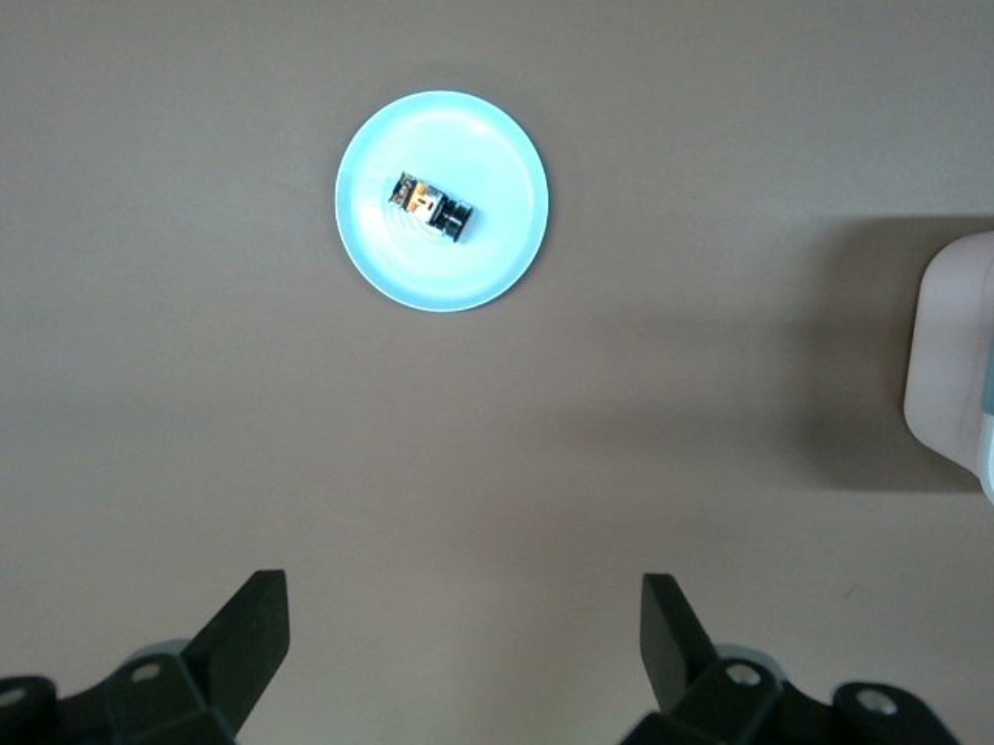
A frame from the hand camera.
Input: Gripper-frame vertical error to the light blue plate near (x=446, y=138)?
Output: 0.237 m up
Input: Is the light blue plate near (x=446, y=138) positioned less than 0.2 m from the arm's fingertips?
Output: No
